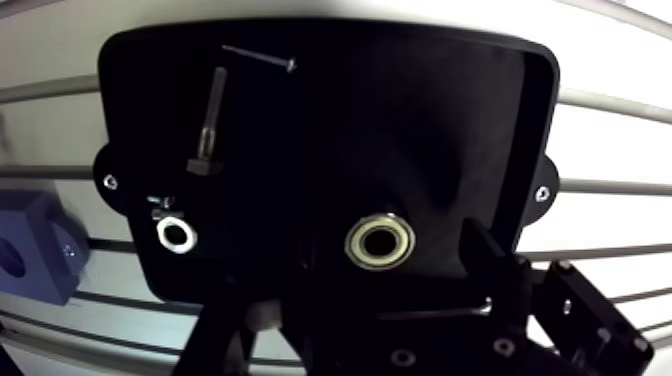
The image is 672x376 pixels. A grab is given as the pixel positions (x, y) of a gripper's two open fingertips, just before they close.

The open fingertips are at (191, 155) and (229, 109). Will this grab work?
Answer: No

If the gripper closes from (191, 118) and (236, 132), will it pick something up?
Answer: Yes

